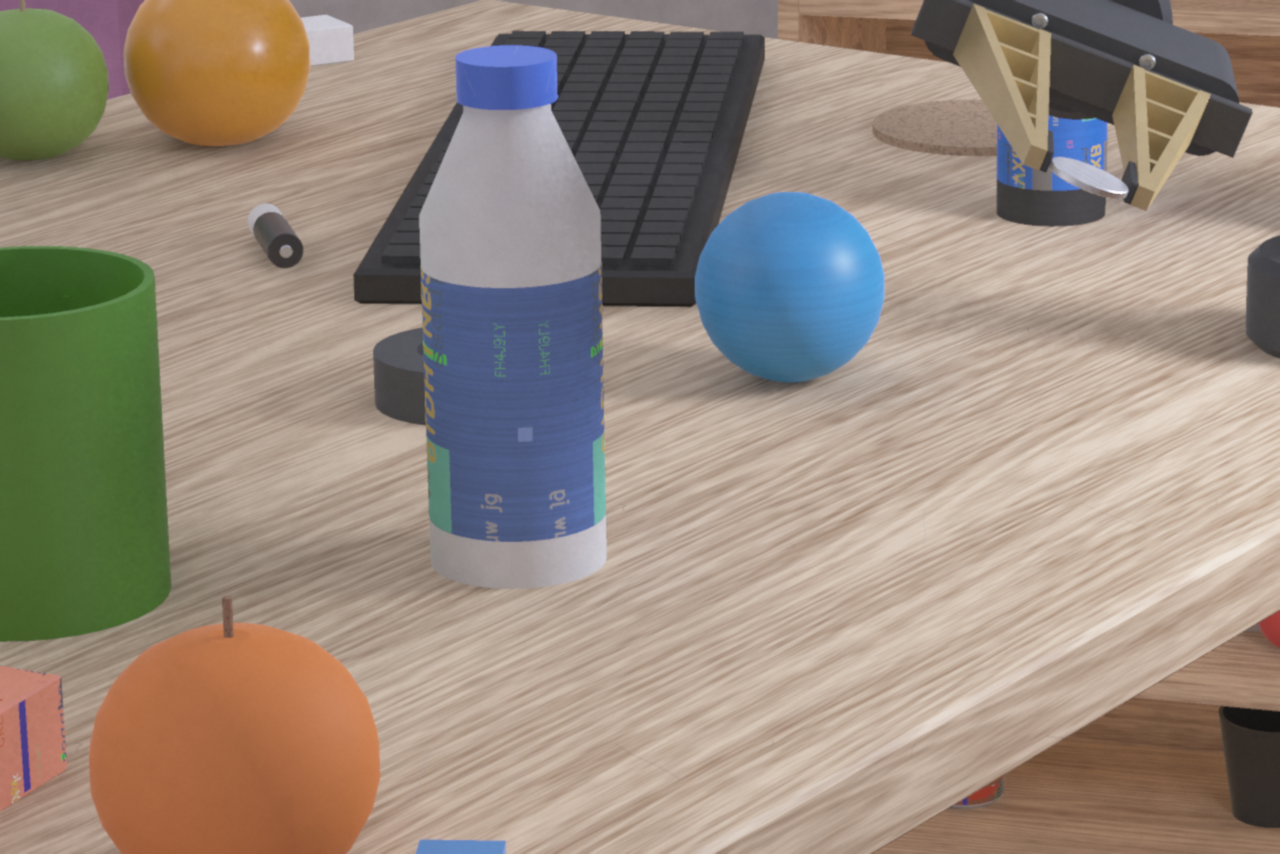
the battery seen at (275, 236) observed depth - 1549 mm
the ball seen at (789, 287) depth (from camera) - 1358 mm
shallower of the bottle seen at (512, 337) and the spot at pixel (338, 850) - the spot at pixel (338, 850)
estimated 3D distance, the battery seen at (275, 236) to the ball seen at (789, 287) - 273 mm
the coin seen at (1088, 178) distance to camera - 1044 mm
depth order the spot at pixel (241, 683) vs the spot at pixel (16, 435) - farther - the spot at pixel (16, 435)
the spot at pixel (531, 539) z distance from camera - 1192 mm
